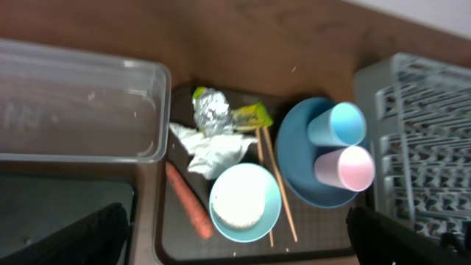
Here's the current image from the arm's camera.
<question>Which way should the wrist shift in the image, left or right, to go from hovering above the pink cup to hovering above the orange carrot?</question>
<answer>Left</answer>
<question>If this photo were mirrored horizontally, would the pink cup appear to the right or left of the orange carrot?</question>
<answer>Left</answer>
